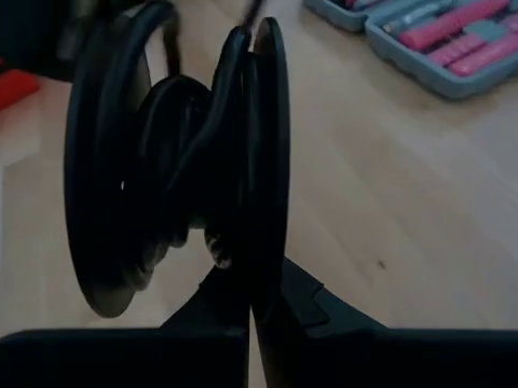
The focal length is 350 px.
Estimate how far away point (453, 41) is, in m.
0.301
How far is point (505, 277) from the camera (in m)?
0.207
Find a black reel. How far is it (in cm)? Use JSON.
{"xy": [177, 155], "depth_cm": 8.7}
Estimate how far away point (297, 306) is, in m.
0.065
